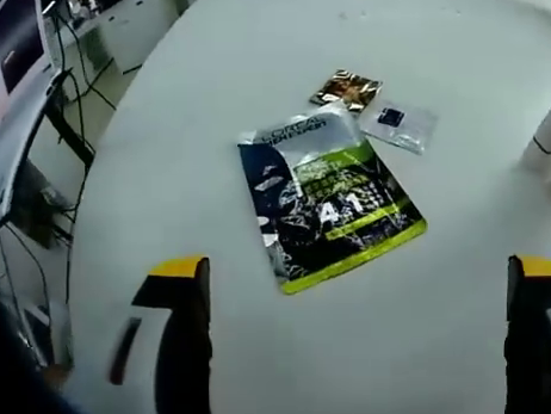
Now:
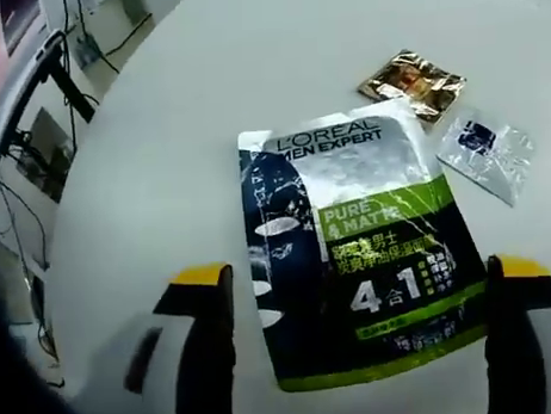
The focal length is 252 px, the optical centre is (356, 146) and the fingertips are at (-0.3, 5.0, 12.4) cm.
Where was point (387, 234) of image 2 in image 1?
[336, 175]
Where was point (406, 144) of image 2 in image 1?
[343, 127]
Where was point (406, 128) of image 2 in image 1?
[342, 118]
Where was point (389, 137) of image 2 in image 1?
[332, 124]
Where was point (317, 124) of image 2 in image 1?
[286, 123]
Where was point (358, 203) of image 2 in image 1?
[317, 161]
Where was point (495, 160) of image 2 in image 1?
[404, 129]
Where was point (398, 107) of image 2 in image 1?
[337, 106]
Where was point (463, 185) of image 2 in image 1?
[382, 146]
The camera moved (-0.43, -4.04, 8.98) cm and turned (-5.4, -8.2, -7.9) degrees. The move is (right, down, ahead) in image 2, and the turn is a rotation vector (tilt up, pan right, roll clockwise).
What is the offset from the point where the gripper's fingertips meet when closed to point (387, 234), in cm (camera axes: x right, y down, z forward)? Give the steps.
Same point in image 1: (336, 175)
Lens distortion: small
Corrected for the turn = (336, 175) rotated by (5.4, 8.2, 7.9) degrees = (370, 151)
Disparity in y = 151 − 234 = -83 px
Pixels from centre = 151 − 146 = 5 px
Depth = (focal length × move down − pixels from centre × move ahead) / disparity = (252 × (-4.04) − 5 × 8.98) / (-83) = (-1018.08 − 44.9) / (-83) = -1062.98 / (-83) = 12.8 cm
Right of the camera ≈ 1.7 cm
Down from the camera ≈ 4.7 cm
From the fingertips = (right, down, depth) − fingertips = (1.7, 4.7, 12.8) − (-0.3, 5.0, 12.4) = (2.0, -0.3, 0.4) cm
Between the fingers? yes
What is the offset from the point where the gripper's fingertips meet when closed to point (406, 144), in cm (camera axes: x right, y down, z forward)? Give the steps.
Same point in image 1: (343, 127)
Lens distortion: small
Corrected for the turn = (343, 127) rotated by (5.4, 8.2, 7.9) degrees = (384, 104)
Disparity in y = 104 − 144 = -40 px
Pixels from centre = 104 − 146 = -42 px
Depth = (focal length × move down − pixels from centre × move ahead) / disparity = (252 × (-4.04) − (-42) × 8.98) / (-40) = (-1018.08 − (-377.16)) / (-40) = -640.92 / (-40) = 16.0 cm
Right of the camera = (x − centre x) × depth / focal length = (406 − 356) × 16.0 / 252 = 3.2 cm
Down from the camera = (y − centre y) × depth / focal length = (144 − 146) × 16.0 / 252 = -0.1 cm
From the fingertips = (right, down, depth) − fingertips = (3.2, -0.1, 16.0) − (-0.3, 5.0, 12.4) = (3.5, -5.1, 3.6) cm
Between the fingers? no
